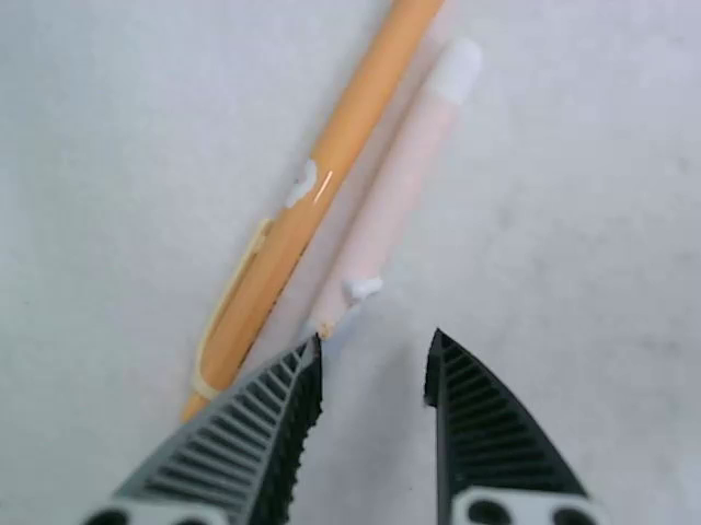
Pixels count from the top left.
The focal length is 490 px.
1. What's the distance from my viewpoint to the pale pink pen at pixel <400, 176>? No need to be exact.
Around 14 cm
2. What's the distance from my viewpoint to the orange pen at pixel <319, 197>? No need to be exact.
Around 14 cm
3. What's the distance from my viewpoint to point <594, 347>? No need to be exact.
Around 14 cm
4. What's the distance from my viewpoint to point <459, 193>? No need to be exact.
Around 14 cm
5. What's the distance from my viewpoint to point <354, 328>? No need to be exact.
Around 14 cm
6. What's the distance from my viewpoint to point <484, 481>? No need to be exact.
Around 8 cm
